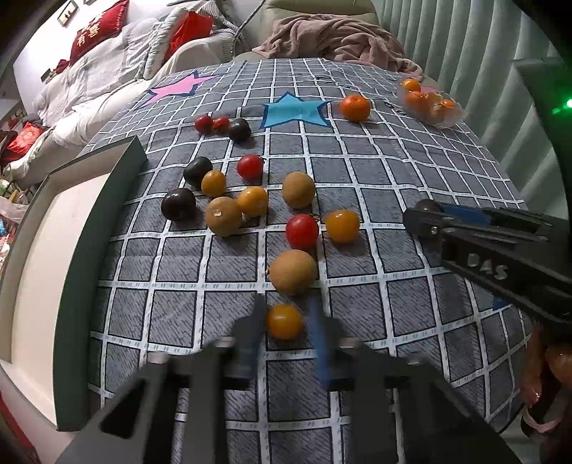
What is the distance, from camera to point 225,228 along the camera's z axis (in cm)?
14.0

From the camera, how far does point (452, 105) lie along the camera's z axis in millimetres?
226

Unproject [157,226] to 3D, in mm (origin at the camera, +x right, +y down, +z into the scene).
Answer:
(-106, -14, 156)

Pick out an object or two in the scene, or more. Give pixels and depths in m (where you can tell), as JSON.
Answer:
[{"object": "yellow fruit", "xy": [284, 321], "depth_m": 0.104}, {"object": "brown fruit", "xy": [293, 271], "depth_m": 0.118}, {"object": "checked cloth", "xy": [358, 171], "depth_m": 0.189}, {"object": "pink blanket", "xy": [333, 36]}, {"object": "green-rimmed white tray", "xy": [72, 250]}]

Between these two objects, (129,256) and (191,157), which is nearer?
(129,256)

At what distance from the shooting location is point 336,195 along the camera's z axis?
0.172 m

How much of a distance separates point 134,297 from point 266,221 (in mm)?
113

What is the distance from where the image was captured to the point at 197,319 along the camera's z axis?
4.77 inches

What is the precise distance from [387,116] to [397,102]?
8.8 cm

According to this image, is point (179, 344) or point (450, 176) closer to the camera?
point (179, 344)

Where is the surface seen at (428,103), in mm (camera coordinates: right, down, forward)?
(215, -217, 237)

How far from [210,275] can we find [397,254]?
12.9cm

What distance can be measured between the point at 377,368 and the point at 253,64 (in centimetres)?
62.8

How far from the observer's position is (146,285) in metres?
0.131

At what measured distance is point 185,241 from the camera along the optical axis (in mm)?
149

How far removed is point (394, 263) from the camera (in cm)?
14.0

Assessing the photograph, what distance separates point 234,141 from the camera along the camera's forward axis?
21.3 centimetres

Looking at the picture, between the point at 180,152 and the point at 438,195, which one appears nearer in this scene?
the point at 438,195
